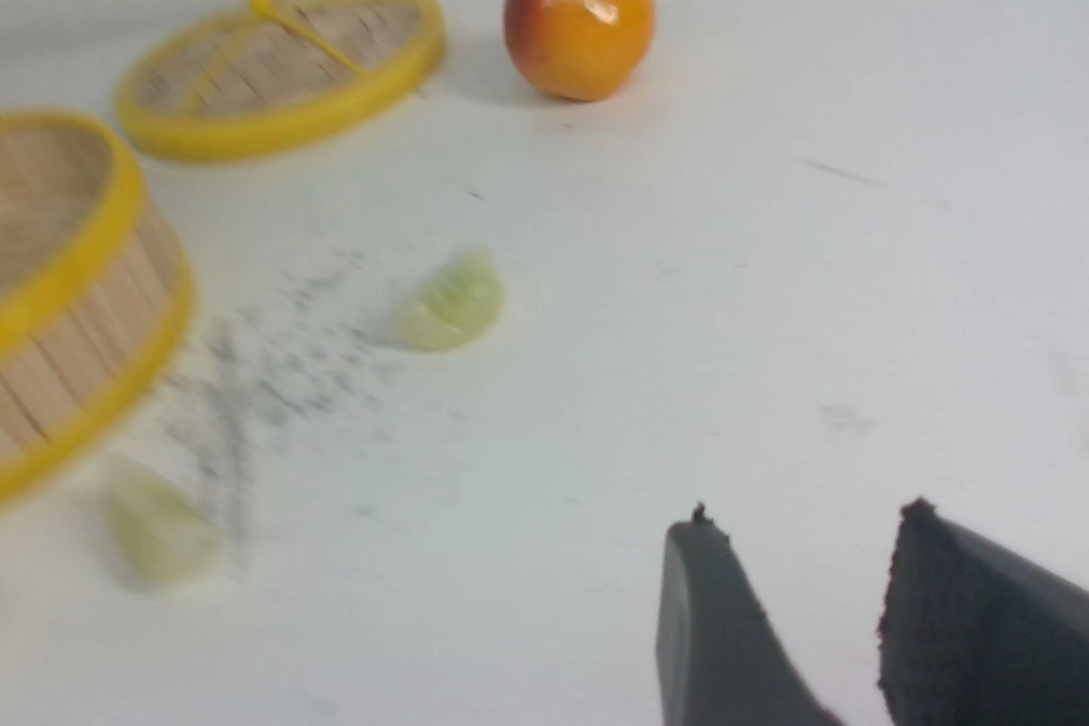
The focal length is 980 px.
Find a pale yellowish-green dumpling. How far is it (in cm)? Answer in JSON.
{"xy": [447, 315], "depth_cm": 38.2}
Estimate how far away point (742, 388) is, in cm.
33.0
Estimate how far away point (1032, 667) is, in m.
0.082
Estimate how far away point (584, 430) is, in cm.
33.5
